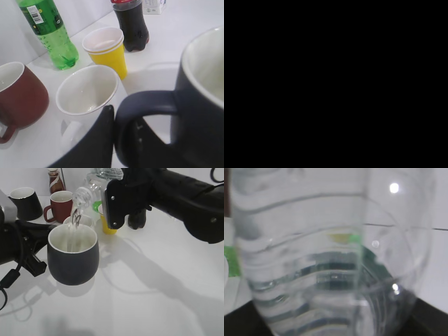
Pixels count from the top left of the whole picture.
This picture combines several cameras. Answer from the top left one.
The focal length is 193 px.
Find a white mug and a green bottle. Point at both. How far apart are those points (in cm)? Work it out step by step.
White mug: pixel (86, 92), depth ~ 28.0 cm
Green bottle: pixel (46, 24), depth ~ 36.2 cm
Gap across the image ~ 14.6 cm
Depth gap = 36.2 - 28.0 = 8.2 cm
Straight-line distance = sqrt(gap across the image**2 + depth gap**2) = sqrt(14.6**2 + 8.2**2) = 16.7 cm
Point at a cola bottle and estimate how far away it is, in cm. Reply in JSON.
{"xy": [129, 16], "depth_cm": 36.2}
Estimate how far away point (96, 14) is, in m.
0.583
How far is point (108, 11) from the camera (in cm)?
60.8
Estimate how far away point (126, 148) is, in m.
0.098
